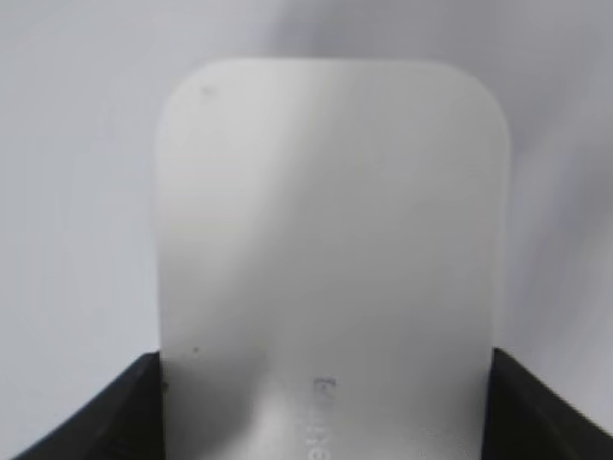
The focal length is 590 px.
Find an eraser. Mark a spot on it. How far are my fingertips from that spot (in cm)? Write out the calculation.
Where the fingertips would meet: at (319, 390), depth ≈ 12.1 cm
Eraser: at (329, 276), depth ≈ 10.7 cm
Ahead = object depth − fingertip depth = 10.7 − 12.1 = -1.4 cm
Right of the fingertips ≈ 0.2 cm
Down from the fingertips ≈ -2.4 cm
Straight-line distance = √(ahead² + right² + down²) = √((-1.4)² + 0.2² + (-2.4)²) = 2.8 cm
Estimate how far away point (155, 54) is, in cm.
17.8
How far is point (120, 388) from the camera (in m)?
0.099
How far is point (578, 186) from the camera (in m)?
0.192
